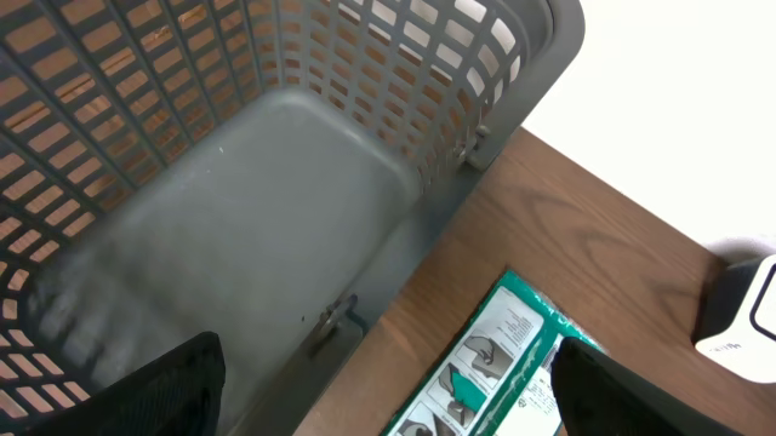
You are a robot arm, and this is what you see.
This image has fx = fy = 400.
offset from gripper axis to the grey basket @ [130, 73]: Left 21 cm, up 4 cm.
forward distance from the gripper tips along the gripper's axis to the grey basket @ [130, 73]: 26 cm.
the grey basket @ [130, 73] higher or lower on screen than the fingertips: Higher.
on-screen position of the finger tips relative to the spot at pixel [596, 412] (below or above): Above.
